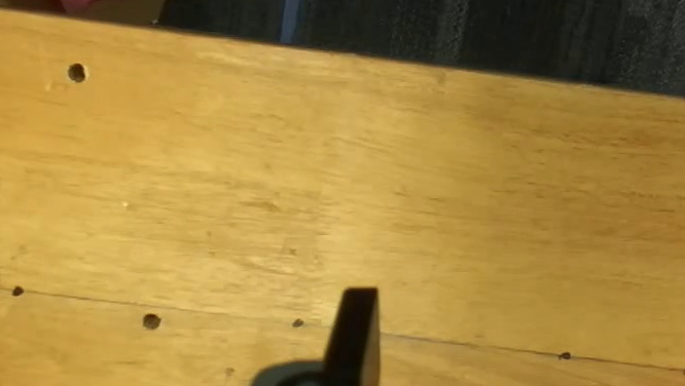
(1) Quick one: depth of the spot at pixel <319, 347>? Tell me briefly.
Solution: Approximately 40.7 cm.
(2) Can you tell how far the spot at pixel <2, 331> is from the camera? Tell me briefly.
Solution: Maybe 42.4 cm.
(3) Find the distance between the spot at pixel <354, 223> and the camera. Tell me briefly.
Solution: It's roughly 38.8 cm from the lens.
(4) The spot at pixel <392, 101>: less than 20 cm from camera? Return a boolean.
Solution: false
(5) Work out how far the spot at pixel <606, 284> is from the camera's viewpoint. Tell me briefly.
Solution: I'd say 38.0 cm.
(6) How much distance separates the camera from the spot at pixel <561, 353>? Tell me briefly.
Solution: The spot at pixel <561, 353> sits about 39.2 cm away.
(7) Find the distance between the spot at pixel <430, 106> and the camera. Tell me briefly.
Solution: I'd say 36.9 cm.
(8) Distance, the spot at pixel <2, 331> to the spot at pixel <319, 347>? Tell me briefly.
Solution: Straight line: 16.7 cm.
